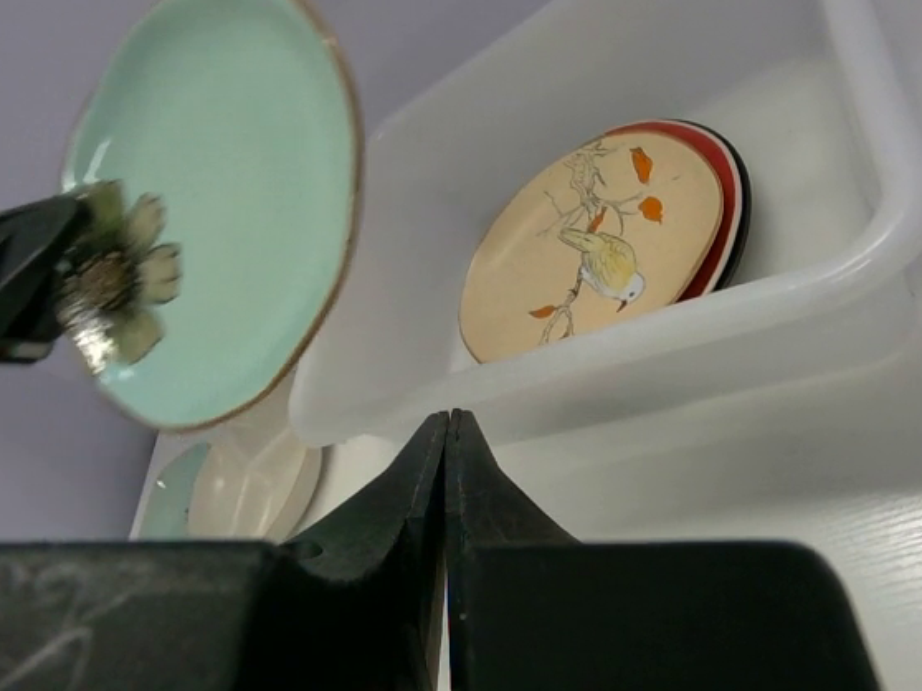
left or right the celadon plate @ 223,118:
Left
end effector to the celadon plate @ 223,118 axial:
18.9 centimetres
